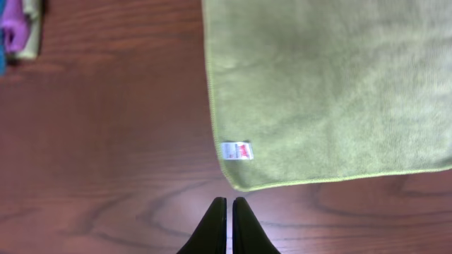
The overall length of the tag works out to 3.6 centimeters.
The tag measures 2.2 centimeters across.
